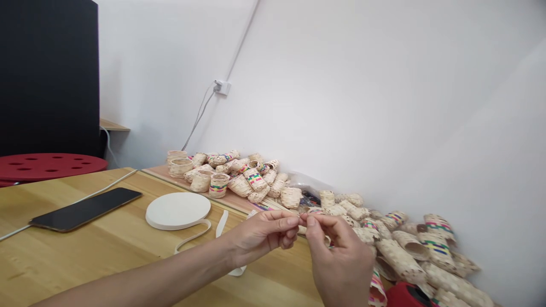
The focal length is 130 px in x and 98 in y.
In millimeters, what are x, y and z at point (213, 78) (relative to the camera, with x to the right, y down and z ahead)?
(-327, -570, 761)

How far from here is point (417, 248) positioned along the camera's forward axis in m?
0.457

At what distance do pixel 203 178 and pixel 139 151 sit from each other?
915mm

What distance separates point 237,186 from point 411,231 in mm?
731

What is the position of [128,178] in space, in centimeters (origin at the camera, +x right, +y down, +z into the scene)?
(-52.5, 11.8, 49.4)

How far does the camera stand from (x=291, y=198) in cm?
59.1

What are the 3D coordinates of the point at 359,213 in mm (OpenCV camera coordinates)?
(375, 335, 576)

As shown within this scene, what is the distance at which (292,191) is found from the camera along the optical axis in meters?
0.601

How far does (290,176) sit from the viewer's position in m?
0.809

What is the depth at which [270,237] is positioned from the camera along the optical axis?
224 millimetres

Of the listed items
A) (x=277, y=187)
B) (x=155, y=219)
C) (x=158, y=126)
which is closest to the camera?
(x=155, y=219)

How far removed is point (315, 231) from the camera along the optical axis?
0.553 ft

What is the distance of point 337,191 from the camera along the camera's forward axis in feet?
2.552

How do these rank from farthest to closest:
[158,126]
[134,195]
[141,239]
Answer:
[158,126], [134,195], [141,239]

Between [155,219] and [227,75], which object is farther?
[227,75]

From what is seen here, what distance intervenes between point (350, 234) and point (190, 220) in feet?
1.305

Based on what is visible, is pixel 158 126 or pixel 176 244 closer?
pixel 176 244

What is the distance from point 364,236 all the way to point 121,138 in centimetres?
164.6

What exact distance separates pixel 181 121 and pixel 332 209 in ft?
3.645

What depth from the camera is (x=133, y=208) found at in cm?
37.9

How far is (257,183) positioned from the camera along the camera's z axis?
550 mm

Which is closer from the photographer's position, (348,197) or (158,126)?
(348,197)

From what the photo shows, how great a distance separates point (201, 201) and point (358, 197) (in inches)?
28.24
